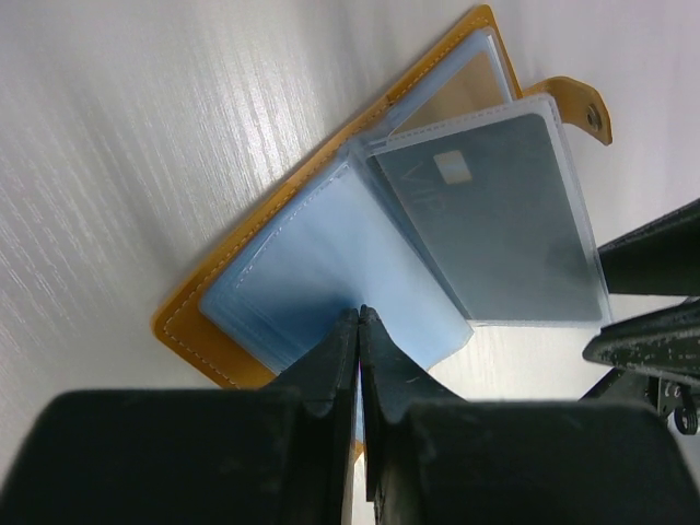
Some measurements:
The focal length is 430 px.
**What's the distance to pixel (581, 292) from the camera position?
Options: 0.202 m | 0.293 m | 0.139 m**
0.139 m

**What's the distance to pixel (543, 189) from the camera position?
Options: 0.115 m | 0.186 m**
0.115 m

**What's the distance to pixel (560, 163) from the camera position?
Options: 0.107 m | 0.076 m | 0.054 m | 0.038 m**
0.107 m

